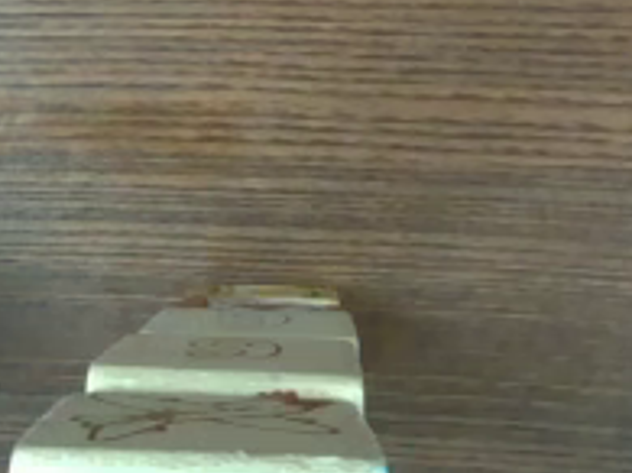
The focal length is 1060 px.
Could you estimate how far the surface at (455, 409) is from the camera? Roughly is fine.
23 cm
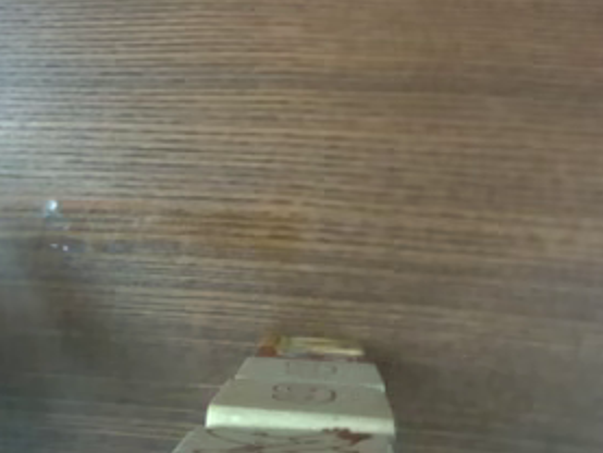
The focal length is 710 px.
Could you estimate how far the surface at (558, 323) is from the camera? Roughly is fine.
23 cm
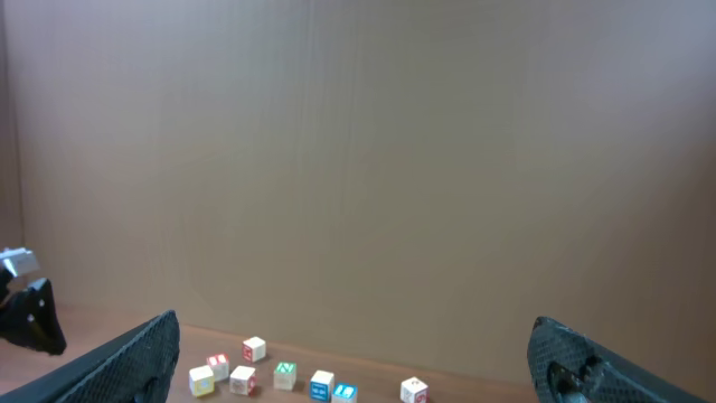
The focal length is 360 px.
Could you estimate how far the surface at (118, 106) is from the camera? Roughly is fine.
77 cm
